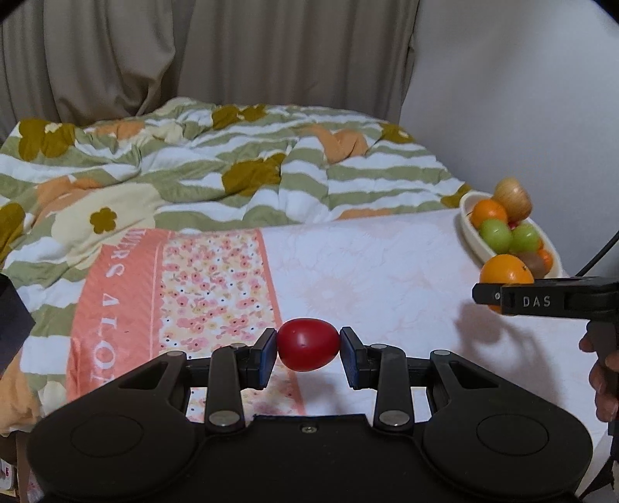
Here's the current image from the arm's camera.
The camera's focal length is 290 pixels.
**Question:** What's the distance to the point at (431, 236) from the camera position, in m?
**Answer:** Approximately 0.357 meters.

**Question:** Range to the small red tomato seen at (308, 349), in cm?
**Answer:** Its depth is about 13.9 centimeters.

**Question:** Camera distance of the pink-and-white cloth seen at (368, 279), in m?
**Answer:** Estimated at 0.294 meters.

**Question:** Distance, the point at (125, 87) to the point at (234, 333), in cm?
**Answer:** approx 122.8 centimeters

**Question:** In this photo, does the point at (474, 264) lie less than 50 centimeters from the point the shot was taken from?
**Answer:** yes

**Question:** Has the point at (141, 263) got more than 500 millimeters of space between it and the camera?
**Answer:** no

